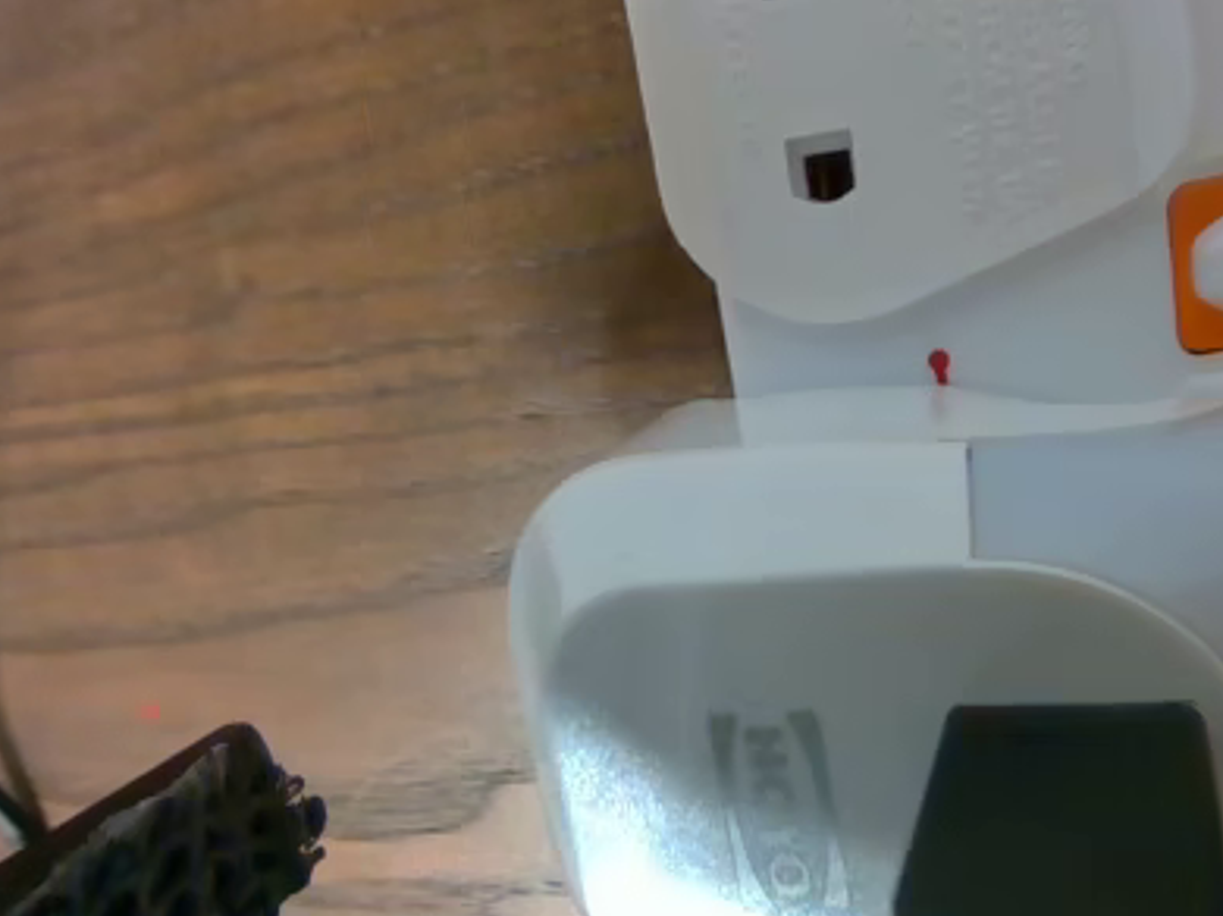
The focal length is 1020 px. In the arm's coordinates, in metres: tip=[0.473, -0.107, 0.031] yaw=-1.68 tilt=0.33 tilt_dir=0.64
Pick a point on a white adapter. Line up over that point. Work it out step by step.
White adapter: at (983, 603)
Going straight down, the gripper lands at: (750, 778)
Error right in the image ≈ 0.020 m
Error up in the image ≈ 0.026 m
Image right, in the arm's axes = (cos(yaw), sin(yaw)) = (cos(-1.68), sin(-1.68)) = (-0.109, -0.994)
Image up, in the arm's axes = (-sin(yaw), cos(yaw)) = (0.994, -0.109)
Move = error right · image right + error up · image up = 0.020 · (-0.109, -0.994) + 0.026 · (0.994, -0.109) = (0.024, -0.023) m
Goal = tip + move = (0.473, -0.107) + (0.024, -0.023) = (0.497, -0.130) m
Length of the move = √(0.024² + (-0.023)²) = 0.033 m
Already lined up (within 0.02 m)? 0.033 ≥ 0.02, so no
